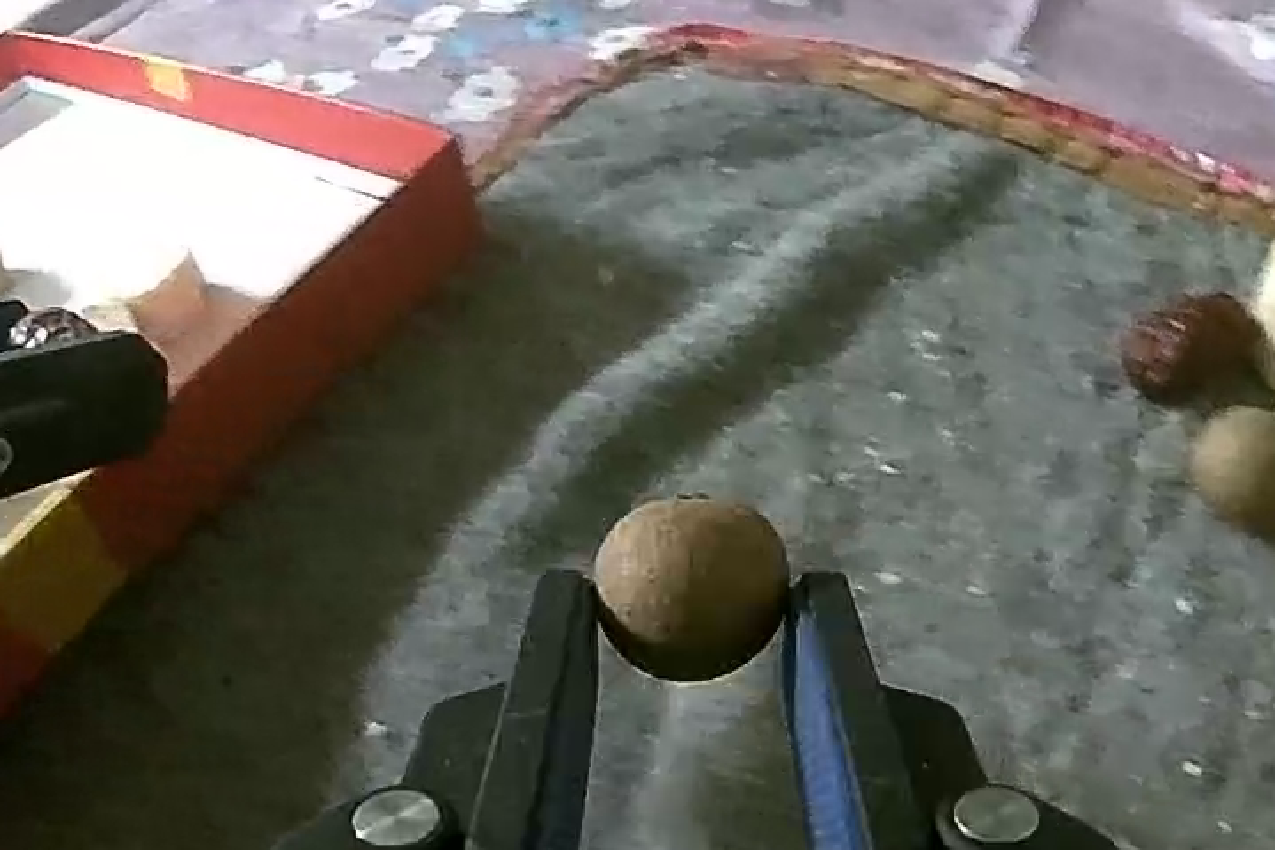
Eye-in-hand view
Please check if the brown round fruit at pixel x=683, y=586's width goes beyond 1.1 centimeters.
Yes.

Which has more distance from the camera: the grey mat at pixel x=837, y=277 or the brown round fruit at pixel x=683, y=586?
The grey mat.

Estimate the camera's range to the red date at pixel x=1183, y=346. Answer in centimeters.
20.8 centimeters.

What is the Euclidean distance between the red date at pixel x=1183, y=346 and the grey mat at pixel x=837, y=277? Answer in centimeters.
7.9 centimeters.

